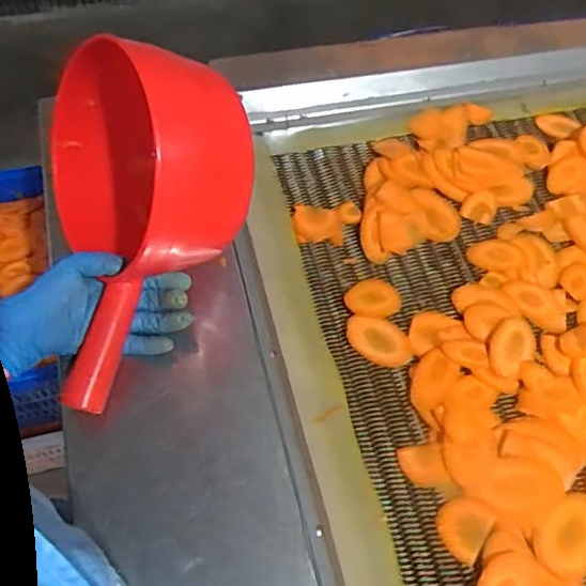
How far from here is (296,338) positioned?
61.0 cm

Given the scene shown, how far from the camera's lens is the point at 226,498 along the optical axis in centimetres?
51.2

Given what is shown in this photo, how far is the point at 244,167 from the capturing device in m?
0.526

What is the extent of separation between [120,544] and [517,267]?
19.11 inches

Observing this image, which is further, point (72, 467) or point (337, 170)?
point (337, 170)

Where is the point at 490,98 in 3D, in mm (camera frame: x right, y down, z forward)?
(257, -253, 806)

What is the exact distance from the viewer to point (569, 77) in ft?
2.697

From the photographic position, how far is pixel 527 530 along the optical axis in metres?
0.546

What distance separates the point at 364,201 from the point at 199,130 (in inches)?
11.26

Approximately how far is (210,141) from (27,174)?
79.7cm

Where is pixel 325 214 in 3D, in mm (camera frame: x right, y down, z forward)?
(38, -91, 713)

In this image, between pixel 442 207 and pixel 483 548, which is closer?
pixel 483 548

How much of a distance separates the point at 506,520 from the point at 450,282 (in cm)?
24.9

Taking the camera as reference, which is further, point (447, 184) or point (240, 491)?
point (447, 184)

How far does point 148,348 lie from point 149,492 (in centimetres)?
12.6

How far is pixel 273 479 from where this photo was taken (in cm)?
51.9

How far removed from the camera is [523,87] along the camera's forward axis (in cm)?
81.1

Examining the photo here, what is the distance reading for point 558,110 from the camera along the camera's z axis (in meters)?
0.814

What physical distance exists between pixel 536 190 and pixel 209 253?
0.417 m

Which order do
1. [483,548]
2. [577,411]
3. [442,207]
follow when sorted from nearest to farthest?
[483,548] → [577,411] → [442,207]

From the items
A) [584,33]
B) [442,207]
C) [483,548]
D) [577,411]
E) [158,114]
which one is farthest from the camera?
[584,33]

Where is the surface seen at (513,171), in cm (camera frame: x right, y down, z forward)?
(26.8, -14.7, 75.2)

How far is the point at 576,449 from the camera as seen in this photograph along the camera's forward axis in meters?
0.584
